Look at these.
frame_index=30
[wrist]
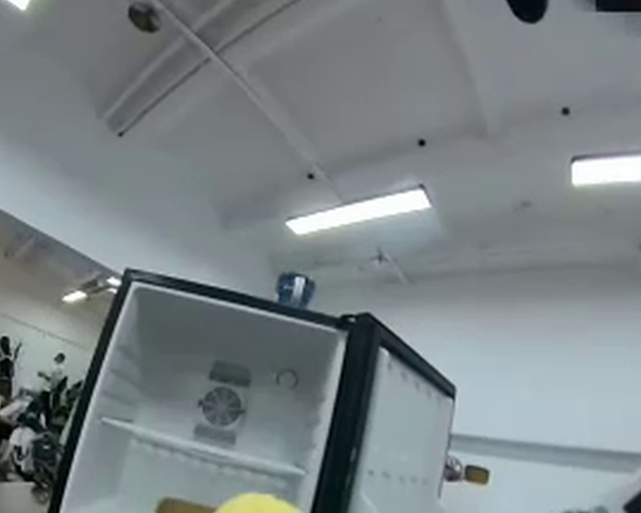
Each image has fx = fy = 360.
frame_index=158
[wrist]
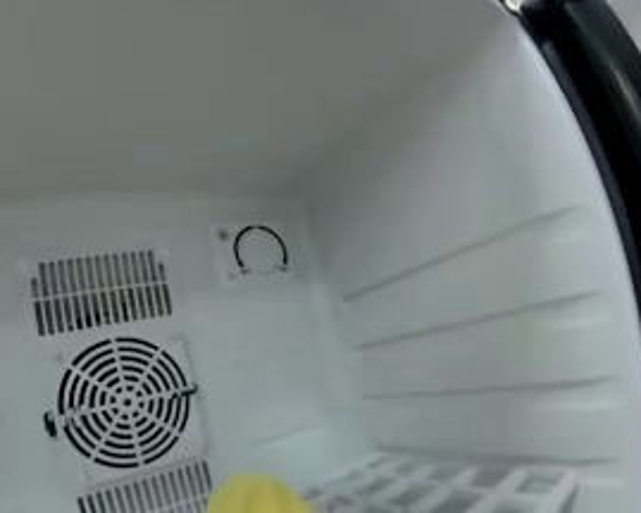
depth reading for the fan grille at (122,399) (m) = 0.19
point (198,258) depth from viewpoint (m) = 0.26
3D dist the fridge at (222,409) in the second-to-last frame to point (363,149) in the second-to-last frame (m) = 2.81
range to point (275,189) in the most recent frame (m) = 0.30
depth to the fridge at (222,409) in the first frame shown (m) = 0.69
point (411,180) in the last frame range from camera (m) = 0.24
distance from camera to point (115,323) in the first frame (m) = 0.54
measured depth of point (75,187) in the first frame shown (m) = 2.78
